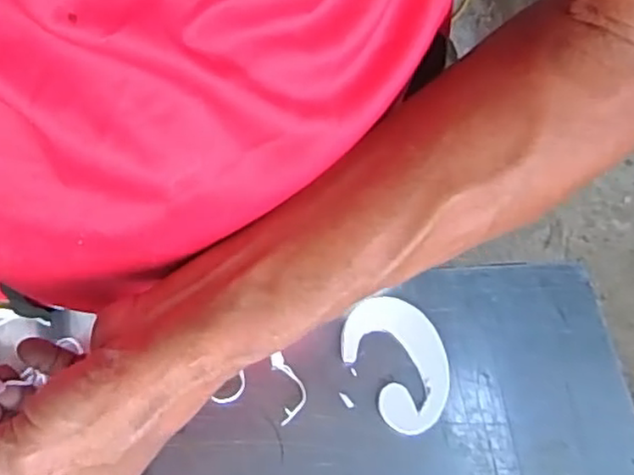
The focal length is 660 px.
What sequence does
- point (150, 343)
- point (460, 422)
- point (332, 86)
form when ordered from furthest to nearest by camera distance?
point (460, 422)
point (332, 86)
point (150, 343)

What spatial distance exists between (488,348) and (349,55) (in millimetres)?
276

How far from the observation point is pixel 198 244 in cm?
27.1

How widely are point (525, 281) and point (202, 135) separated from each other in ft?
1.085

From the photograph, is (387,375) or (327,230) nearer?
(327,230)

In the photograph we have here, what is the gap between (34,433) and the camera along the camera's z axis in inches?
9.04

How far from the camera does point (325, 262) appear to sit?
263mm

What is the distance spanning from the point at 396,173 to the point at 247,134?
0.208 feet

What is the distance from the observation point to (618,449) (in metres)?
0.466

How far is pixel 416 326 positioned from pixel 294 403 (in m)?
0.101

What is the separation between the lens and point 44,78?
0.212 metres

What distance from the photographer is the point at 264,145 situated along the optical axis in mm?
256

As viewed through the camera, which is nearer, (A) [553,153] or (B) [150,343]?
(B) [150,343]

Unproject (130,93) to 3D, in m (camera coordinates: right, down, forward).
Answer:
(-0.067, -0.052, 0.230)

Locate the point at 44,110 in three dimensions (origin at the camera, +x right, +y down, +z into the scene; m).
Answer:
(-0.094, -0.044, 0.213)

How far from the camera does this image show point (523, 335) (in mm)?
493

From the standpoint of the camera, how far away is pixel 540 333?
1.634 feet

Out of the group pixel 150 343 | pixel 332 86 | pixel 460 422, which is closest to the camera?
pixel 150 343

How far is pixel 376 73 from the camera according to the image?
0.285m

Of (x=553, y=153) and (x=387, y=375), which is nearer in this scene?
(x=553, y=153)

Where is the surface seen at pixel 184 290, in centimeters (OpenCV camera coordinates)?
(-5.4, 2.2, 26.1)

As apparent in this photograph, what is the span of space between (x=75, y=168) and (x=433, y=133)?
146 mm

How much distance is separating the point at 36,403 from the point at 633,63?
261mm
